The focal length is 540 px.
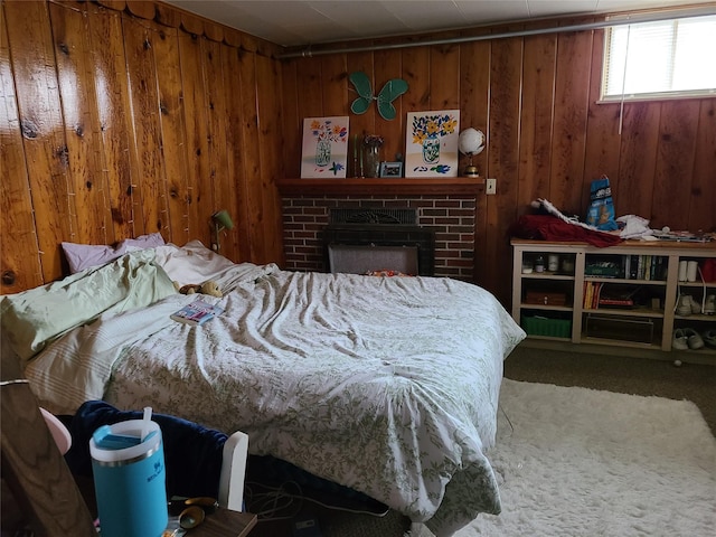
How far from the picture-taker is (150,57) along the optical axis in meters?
3.05

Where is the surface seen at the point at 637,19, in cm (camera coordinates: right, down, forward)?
(177, -158, 341)

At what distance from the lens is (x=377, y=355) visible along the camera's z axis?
198cm

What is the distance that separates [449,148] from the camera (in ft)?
13.1

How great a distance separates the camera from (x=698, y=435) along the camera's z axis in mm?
2494

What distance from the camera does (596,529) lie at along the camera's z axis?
1.90 metres

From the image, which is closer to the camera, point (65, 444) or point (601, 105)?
point (65, 444)

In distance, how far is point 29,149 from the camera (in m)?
2.36

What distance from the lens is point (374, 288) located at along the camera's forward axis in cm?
289

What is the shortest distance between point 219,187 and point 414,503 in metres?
2.72

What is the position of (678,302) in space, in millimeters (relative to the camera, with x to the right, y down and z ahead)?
(2032, 216, 3398)

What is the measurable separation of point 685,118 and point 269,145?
294cm

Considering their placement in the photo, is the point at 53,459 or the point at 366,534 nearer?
the point at 53,459

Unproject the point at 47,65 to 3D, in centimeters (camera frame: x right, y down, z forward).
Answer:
(-141, -92, 243)

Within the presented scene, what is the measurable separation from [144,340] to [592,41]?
3.35 metres

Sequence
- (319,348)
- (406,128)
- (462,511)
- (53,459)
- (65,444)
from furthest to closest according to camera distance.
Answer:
(406,128) → (319,348) → (462,511) → (65,444) → (53,459)

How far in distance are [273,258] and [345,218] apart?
0.68m

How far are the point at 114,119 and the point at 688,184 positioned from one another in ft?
11.8

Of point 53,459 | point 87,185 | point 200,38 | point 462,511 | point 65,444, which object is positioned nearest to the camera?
point 53,459

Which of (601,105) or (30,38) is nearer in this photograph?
(30,38)

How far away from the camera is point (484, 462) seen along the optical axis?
160 cm

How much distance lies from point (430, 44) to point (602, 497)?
10.4 ft

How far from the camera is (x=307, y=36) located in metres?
3.99
